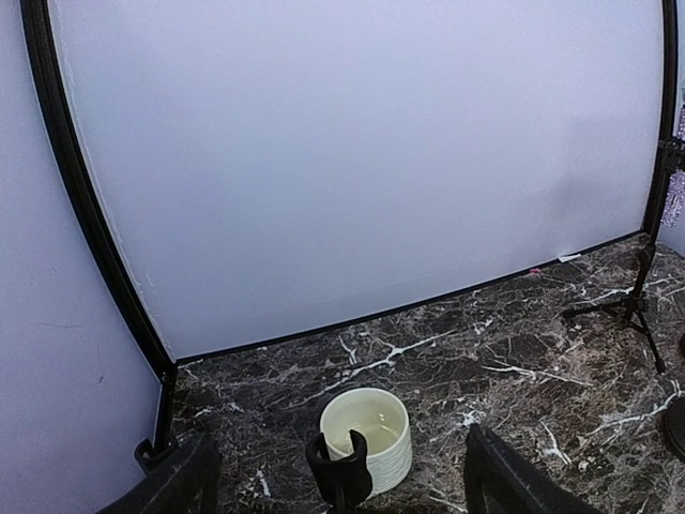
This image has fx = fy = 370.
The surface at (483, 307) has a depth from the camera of 59.4 cm.
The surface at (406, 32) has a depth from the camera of 44.1 cm.
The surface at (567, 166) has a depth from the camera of 59.8 cm.
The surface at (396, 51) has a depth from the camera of 45.2 cm.
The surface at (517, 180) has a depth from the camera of 58.7 cm.
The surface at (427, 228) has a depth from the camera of 59.3 cm.
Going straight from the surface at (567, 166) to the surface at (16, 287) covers 86.6 cm.
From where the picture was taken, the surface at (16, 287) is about 27.5 cm away.
